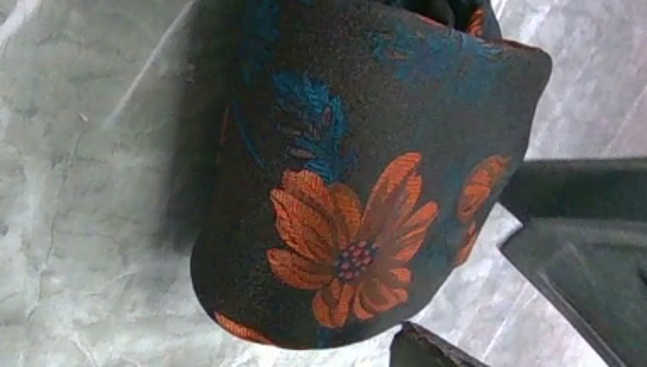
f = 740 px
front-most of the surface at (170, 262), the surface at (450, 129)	the surface at (450, 129)
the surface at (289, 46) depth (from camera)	14 cm
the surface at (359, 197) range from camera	15 cm
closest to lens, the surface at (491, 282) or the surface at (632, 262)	the surface at (632, 262)
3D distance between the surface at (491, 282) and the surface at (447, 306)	4 cm
